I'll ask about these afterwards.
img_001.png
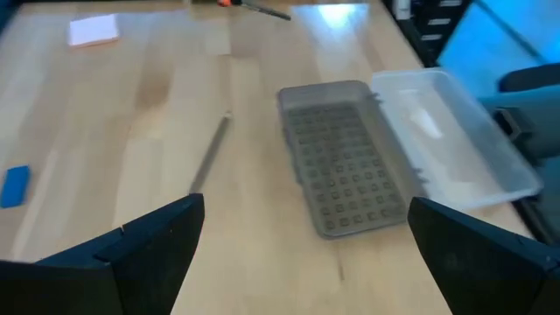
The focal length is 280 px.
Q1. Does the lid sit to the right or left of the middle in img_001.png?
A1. right

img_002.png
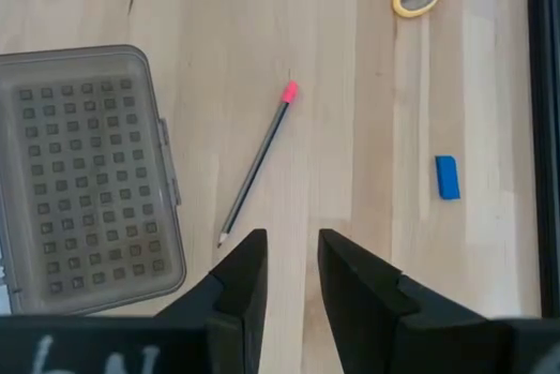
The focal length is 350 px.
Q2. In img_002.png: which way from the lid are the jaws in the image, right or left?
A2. right

